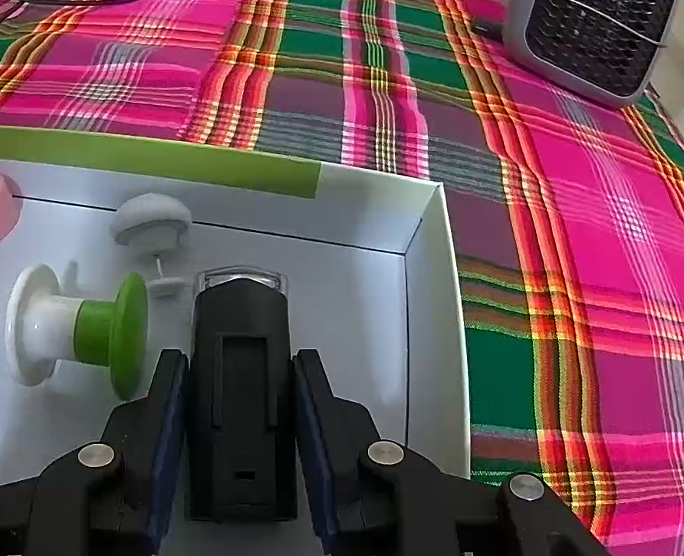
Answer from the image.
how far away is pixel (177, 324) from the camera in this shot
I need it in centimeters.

Roughly 13.3 centimeters from the viewpoint.

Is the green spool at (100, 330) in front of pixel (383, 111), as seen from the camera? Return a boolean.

True

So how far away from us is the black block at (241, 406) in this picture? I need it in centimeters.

Roughly 10.4 centimeters.

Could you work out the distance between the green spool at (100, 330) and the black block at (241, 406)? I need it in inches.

1.5 inches

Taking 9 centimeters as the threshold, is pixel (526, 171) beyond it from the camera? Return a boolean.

True

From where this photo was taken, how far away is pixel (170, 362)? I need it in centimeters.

I'd say 10.5 centimeters.

